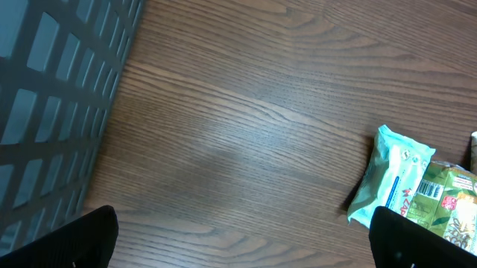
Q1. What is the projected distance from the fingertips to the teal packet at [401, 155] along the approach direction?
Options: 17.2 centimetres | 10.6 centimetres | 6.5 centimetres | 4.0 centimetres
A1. 17.2 centimetres

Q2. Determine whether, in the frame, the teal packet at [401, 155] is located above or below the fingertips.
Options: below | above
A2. above

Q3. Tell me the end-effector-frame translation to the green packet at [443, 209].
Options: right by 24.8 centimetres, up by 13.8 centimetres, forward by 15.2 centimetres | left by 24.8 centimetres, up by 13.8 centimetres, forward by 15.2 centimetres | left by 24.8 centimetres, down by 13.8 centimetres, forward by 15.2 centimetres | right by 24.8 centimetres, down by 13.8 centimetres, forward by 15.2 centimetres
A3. right by 24.8 centimetres, down by 13.8 centimetres, forward by 15.2 centimetres

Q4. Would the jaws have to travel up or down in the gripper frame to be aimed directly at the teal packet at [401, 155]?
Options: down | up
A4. down

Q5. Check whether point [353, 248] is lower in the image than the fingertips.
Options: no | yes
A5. yes

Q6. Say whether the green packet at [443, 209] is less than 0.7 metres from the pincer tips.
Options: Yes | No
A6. Yes

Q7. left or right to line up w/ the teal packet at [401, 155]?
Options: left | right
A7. right

